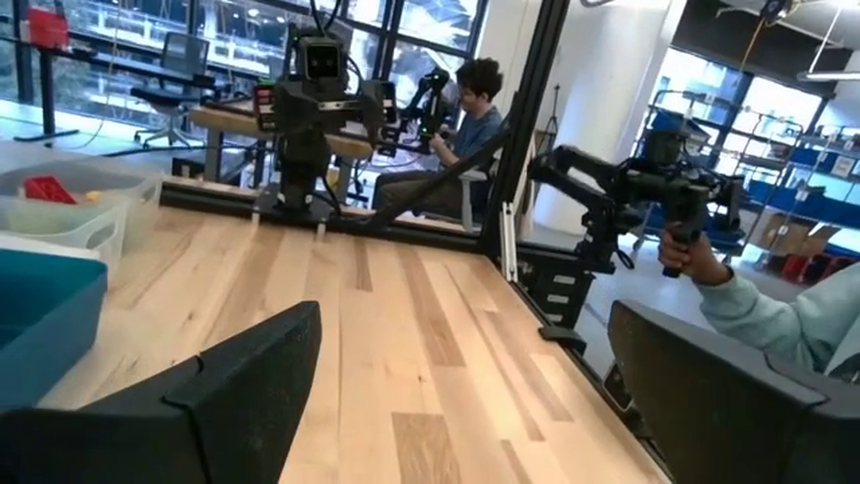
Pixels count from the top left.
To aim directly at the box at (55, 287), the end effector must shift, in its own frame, down.
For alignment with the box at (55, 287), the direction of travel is left.
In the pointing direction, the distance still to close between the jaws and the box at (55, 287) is 0.22 m.
